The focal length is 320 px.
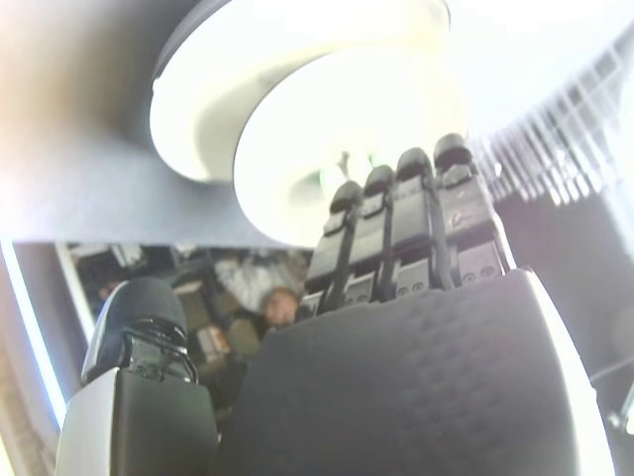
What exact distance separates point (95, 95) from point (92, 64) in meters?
0.02

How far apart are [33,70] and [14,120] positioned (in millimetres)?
34

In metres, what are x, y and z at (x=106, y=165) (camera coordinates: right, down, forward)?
(-0.150, -0.057, 0.210)

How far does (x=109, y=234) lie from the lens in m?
0.30

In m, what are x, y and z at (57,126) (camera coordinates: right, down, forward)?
(-0.144, -0.065, 0.165)

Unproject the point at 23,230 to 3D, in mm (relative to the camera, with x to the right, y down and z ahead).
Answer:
(-232, -17, 235)

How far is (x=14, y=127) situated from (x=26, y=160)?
3.0 centimetres

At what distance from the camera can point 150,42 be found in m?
0.14

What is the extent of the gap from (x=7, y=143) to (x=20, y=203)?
0.216 feet

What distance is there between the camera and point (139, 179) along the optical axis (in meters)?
0.24

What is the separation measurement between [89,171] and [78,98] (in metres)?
0.07

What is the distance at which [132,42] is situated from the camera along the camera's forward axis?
0.14 meters

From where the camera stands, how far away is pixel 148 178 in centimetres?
24.6

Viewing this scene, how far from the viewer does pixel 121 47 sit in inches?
5.49

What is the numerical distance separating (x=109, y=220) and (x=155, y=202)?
40 mm

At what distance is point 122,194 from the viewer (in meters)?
0.25

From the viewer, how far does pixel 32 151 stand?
0.17 m

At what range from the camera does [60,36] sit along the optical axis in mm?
124
